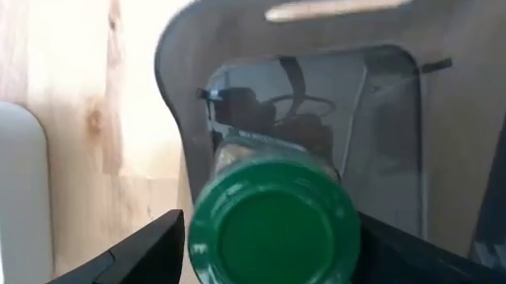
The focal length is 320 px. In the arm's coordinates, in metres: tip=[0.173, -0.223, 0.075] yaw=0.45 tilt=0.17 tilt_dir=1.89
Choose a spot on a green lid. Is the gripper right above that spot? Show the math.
Green lid: at (274, 240)
Going straight down, the gripper lands at: (256, 224)
Offset right in the image: about 0.001 m
Offset up in the image: about 0.009 m (as if seen from straight overhead; perspective puts the point's pixel below the landing spot)
Image right, in the arm's axes = (cos(yaw), sin(yaw)) = (cos(0.45), sin(0.45)) = (0.900, 0.435)
Image up, in the arm's axes = (-sin(yaw), cos(yaw)) = (-0.435, 0.900)
Move = offset right * image right + offset up * image up = 0.001 * (0.900, 0.435) + 0.009 * (-0.435, 0.900) = (-0.003, 0.009) m
Target = tip + move = (0.173, -0.223) + (-0.003, 0.009) = (0.170, -0.214) m
Length of the move = sqrt((-0.003)^2 + 0.009^2) = 0.009 m
Lined up (within 0.02 m)? 0.009 < 0.02, so yes
